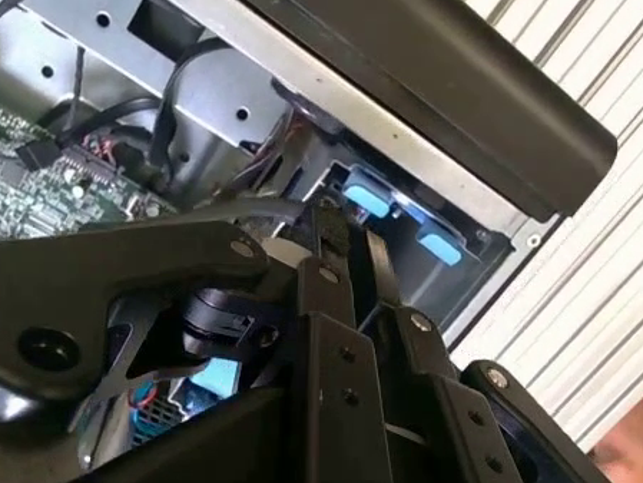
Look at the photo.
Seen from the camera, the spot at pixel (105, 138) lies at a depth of 298 mm.
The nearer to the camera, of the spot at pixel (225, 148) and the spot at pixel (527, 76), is the spot at pixel (527, 76).
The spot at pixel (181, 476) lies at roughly 64 mm from the camera.
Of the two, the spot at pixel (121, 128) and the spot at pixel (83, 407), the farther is the spot at pixel (121, 128).
